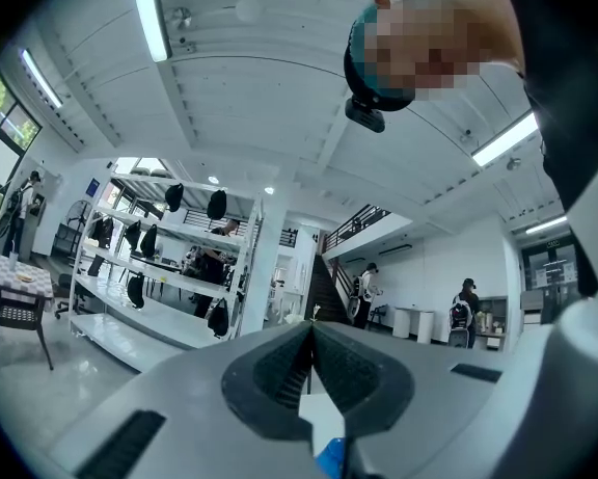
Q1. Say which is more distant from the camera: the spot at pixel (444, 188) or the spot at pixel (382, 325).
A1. the spot at pixel (382, 325)

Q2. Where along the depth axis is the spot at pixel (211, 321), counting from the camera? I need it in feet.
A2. 3.1 ft

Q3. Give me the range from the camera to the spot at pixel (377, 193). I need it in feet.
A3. 7.2 ft

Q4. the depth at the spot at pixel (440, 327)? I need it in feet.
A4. 7.4 ft

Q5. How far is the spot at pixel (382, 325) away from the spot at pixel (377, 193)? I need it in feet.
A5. 12.3 ft

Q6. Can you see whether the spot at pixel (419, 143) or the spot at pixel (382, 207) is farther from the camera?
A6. the spot at pixel (382, 207)

